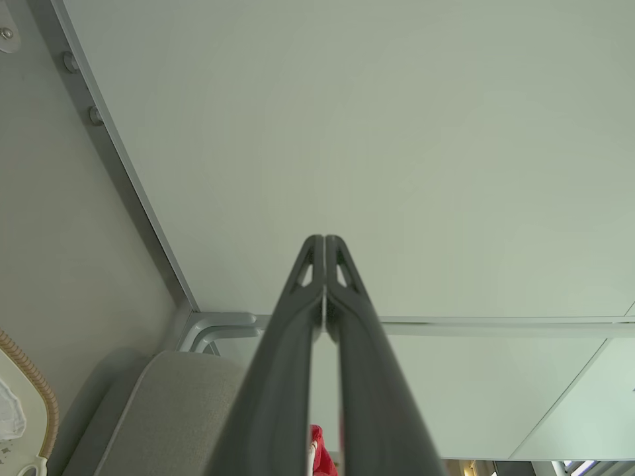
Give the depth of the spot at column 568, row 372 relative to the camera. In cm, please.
Roughly 94.0 cm.
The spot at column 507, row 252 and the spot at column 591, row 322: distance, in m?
It's about 0.384 m.
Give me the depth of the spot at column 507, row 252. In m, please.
Somewhere near 0.682 m.
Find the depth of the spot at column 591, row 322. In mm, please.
817 mm.
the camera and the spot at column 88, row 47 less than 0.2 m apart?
No
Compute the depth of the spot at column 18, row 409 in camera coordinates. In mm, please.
The depth is 372 mm.
